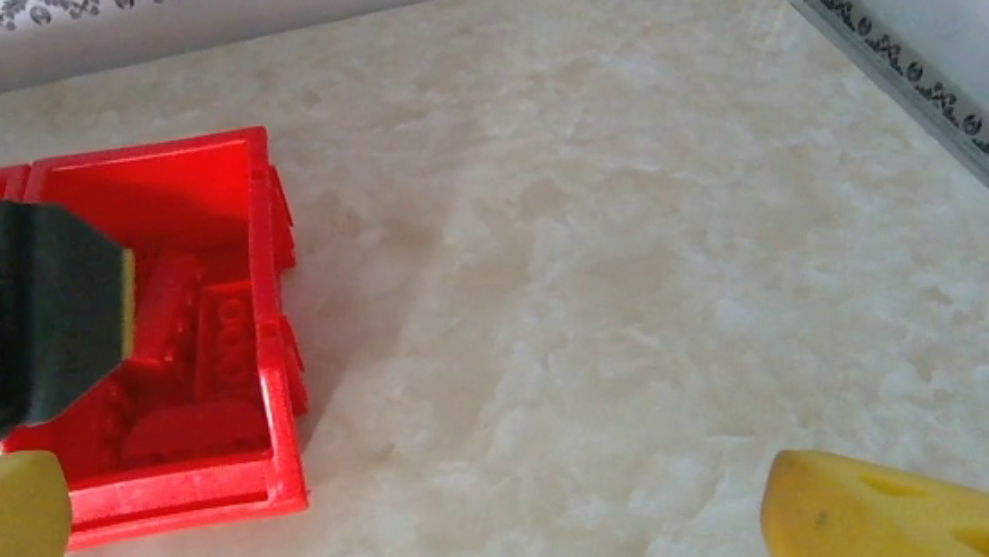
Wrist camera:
Question: Work out how far the gripper fingertips are from the tray seen at (197, 321). No need to be exact.
Answer: Approximately 29 cm

